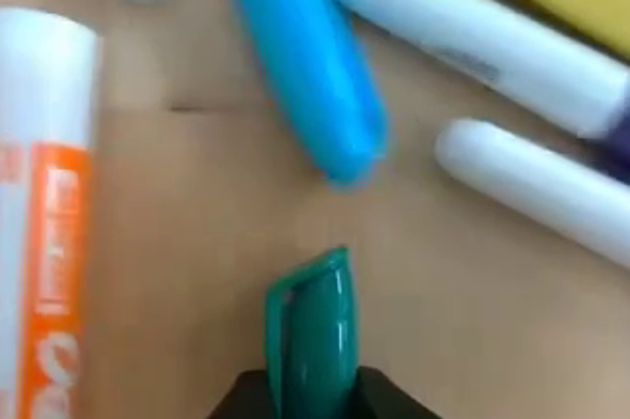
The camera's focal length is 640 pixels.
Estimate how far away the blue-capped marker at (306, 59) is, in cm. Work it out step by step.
True size ≈ 1.4 cm
Opposite edges: (267, 76), (354, 40)
Size in pixels = √((354 - 267)² + (76 - 40)²) = 94 px
Distance = focal length × true size / size in pixels = 640 × 1.4 / 94 = 9.5 cm
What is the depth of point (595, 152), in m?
0.10
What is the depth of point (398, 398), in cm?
9.4
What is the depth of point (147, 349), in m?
0.11
